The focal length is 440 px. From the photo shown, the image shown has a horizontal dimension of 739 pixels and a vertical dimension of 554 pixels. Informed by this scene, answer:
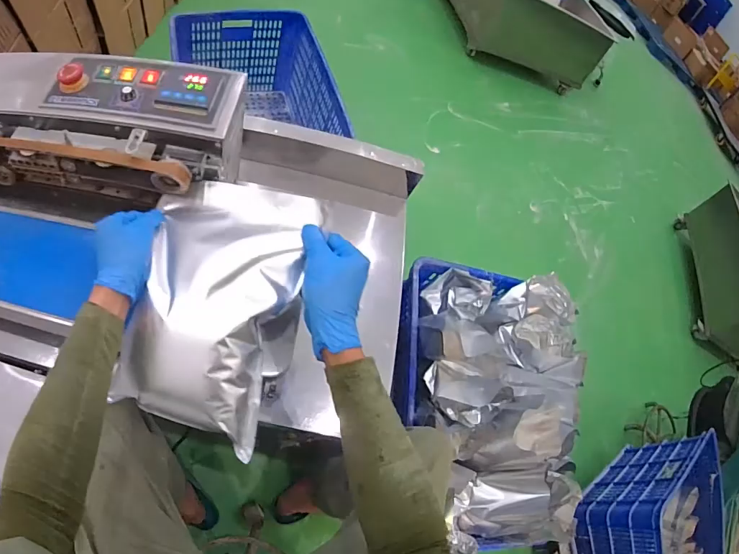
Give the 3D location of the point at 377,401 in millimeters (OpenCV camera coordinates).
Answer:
(11, 122, 432)

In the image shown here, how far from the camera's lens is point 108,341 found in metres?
0.375

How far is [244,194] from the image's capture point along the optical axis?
523 mm

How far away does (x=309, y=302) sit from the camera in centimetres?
45.7

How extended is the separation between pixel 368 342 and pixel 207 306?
114.3 centimetres

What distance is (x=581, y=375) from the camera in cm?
89.1

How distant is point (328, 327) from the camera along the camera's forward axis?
1.448 ft

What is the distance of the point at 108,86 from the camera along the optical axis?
46.5cm

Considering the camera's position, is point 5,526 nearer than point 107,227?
Yes

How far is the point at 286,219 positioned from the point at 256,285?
0.316 feet

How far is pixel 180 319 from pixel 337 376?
17.4 centimetres

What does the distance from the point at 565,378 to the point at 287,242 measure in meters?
0.719

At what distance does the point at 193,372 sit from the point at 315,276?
16.4cm

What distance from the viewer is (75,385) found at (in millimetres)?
329

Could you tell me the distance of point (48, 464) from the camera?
0.274 metres

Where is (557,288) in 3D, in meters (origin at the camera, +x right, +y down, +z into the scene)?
(0.464, 0.015, 1.007)

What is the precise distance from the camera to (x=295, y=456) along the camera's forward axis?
102.8cm

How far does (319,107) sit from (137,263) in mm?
902

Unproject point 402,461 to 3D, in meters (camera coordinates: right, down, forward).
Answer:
(0.042, 0.182, 0.424)
